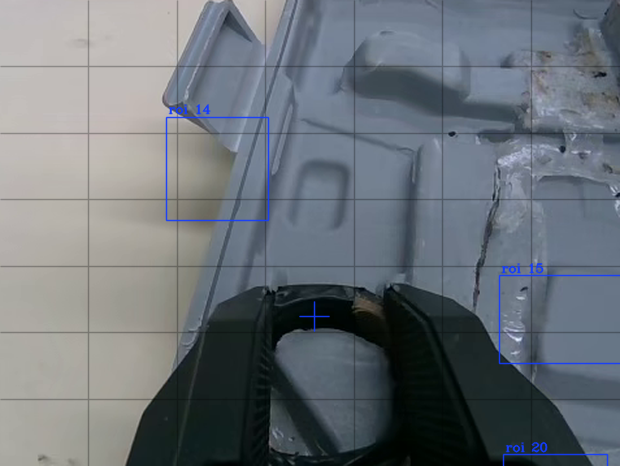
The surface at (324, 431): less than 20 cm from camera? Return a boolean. True
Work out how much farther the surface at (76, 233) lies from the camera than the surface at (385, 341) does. Roughly 3.5 cm
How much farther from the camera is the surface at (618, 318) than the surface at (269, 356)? Roughly 2.1 cm
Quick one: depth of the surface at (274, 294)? Roughly 10.7 cm
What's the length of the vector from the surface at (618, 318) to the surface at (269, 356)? Roughly 7.7 cm
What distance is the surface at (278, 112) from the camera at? Roughly 13.9 cm
